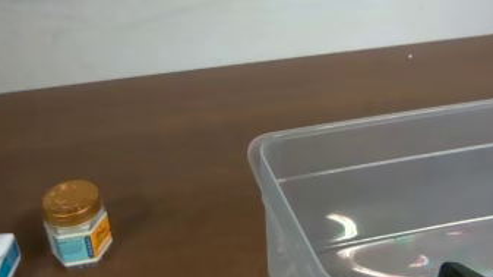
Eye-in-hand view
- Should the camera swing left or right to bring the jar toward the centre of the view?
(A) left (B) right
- A
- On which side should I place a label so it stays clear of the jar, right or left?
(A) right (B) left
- A
